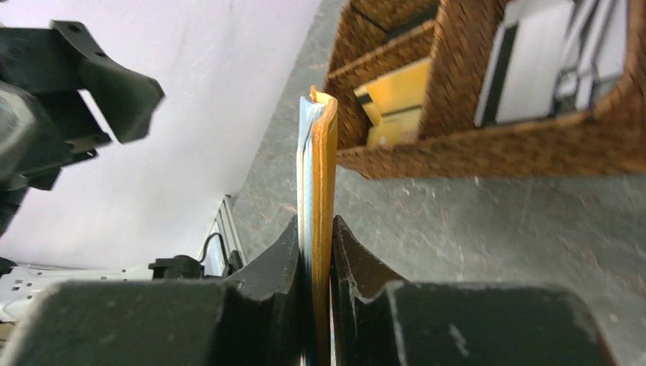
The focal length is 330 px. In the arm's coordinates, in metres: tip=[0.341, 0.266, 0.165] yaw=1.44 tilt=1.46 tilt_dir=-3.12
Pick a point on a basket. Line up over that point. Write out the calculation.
Basket: at (588, 142)
Where the gripper would land: (497, 270)
Gap right in the image ≈ 0.086 m
Gap up in the image ≈ 0.039 m
Image right, in the arm's axes = (cos(yaw), sin(yaw)) = (cos(1.44), sin(1.44)) = (0.130, 0.991)
Image up, in the arm's axes = (-sin(yaw), cos(yaw)) = (-0.991, 0.130)
Move = gap right · image right + gap up · image up = 0.086 · (0.130, 0.991) + 0.039 · (-0.991, 0.130) = (-0.027, 0.090) m
New position = tip + move = (0.341, 0.266) + (-0.027, 0.090) = (0.314, 0.356) m
Length of the move = √((-0.027)² + 0.090²) = 0.094 m
Lined up before moving (within 0.02 m)? 0.094 ≥ 0.02, so no
